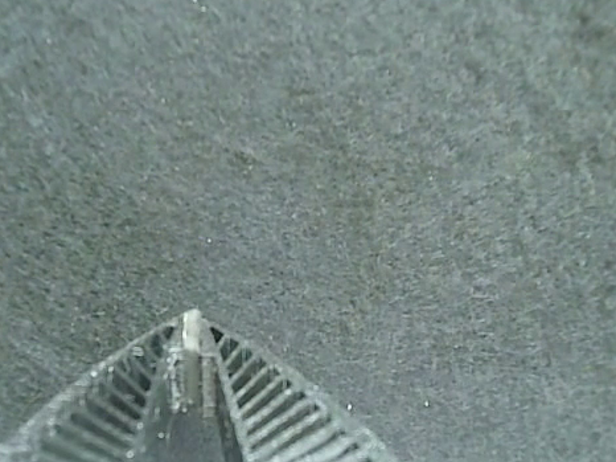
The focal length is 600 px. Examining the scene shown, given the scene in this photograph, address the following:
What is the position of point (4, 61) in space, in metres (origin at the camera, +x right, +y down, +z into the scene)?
(-0.060, -0.033, 0.116)

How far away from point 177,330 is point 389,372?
0.147 ft

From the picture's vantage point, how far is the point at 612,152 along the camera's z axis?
0.132 meters

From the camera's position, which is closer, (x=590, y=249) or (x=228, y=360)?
(x=228, y=360)

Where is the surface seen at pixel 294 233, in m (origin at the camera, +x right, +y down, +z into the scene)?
(-0.003, 0.001, 0.122)

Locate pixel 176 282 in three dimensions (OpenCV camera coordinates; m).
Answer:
(-0.027, 0.010, 0.119)

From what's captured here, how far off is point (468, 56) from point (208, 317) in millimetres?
76

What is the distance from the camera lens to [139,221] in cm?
11.9

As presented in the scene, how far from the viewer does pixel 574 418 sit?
130 mm

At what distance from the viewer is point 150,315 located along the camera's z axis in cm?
11.9

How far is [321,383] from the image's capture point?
0.403 ft

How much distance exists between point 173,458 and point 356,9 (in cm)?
9.8

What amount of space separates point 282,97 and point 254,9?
0.018m

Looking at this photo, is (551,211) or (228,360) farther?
(551,211)

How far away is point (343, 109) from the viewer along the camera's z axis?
0.407 feet

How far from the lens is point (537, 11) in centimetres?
13.0

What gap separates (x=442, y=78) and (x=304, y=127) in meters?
0.030

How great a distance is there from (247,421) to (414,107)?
0.071 meters

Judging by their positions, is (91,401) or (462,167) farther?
(462,167)

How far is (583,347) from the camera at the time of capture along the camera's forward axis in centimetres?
13.1

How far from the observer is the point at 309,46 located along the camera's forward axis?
124mm
